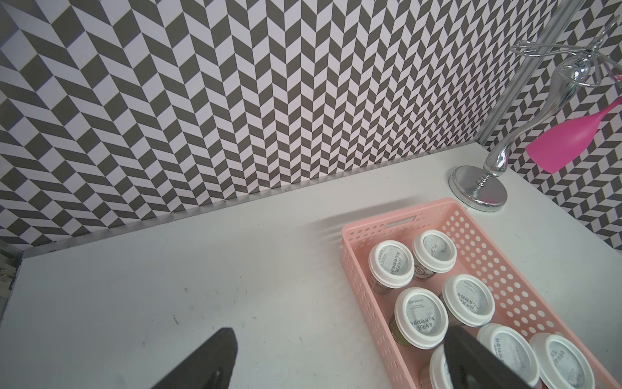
Q1. check: width of the white-lidded cup @ (435, 252) < 17 cm?
A1. yes

Q2. How far is the cup lid @ (422, 320) away from the white-lidded cup @ (435, 252) in centimetres?
A2. 12.2 cm

Q3. distance from camera to the salmon-pink basket in centimetres?
A3. 35.4 cm

